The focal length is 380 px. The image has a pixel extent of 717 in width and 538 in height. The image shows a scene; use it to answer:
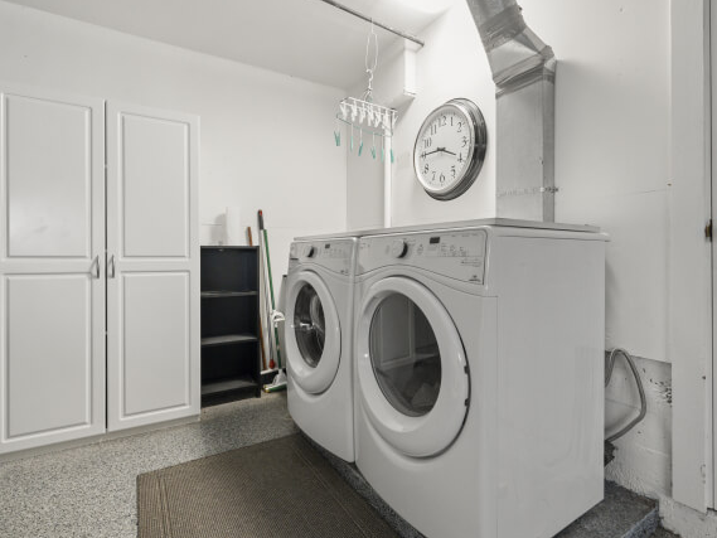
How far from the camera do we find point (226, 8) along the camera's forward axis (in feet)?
7.81

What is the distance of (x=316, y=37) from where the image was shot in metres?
2.67

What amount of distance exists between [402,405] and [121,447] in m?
1.61

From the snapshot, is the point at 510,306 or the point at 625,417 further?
the point at 625,417

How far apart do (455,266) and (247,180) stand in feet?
7.82

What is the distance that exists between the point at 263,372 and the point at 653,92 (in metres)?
2.72

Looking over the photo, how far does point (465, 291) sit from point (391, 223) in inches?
72.0

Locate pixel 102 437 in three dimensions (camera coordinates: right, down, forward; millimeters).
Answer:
(-1375, 912, 2128)

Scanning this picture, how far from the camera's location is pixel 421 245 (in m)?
1.21

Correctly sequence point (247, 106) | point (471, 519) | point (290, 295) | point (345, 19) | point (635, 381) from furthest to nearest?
point (247, 106) > point (345, 19) > point (290, 295) > point (635, 381) > point (471, 519)

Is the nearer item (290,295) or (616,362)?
(616,362)

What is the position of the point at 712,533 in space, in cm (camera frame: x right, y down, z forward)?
(118, 88, 123)

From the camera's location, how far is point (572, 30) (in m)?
1.64

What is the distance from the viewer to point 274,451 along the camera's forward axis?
1951 millimetres

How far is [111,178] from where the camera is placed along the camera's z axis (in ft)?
6.92

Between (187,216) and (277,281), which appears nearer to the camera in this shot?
(187,216)

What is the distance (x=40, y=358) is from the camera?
198 cm

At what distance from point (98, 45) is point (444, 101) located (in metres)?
2.26

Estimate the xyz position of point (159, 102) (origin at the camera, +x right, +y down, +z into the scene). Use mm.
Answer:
(-1378, -1155, 2739)

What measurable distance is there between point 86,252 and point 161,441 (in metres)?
1.08

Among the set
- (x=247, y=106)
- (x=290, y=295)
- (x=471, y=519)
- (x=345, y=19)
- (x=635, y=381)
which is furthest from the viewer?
(x=247, y=106)

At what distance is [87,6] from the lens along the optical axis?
239 cm

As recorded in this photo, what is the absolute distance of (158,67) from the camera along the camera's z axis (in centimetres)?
274
